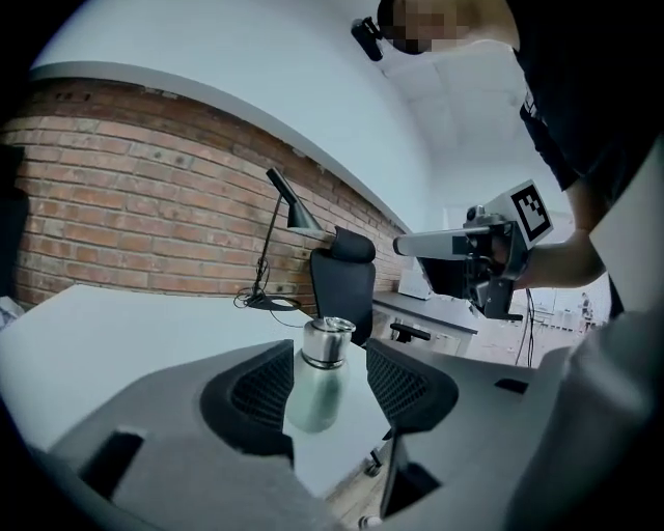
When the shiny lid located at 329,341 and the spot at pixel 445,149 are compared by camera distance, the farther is the spot at pixel 445,149.
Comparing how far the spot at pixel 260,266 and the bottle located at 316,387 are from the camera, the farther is the spot at pixel 260,266.
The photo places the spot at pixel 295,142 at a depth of 0.560 meters.
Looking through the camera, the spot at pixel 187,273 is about 0.424 meters away.
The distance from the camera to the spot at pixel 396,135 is 1.126 meters.
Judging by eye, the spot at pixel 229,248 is 0.525 meters from the camera.
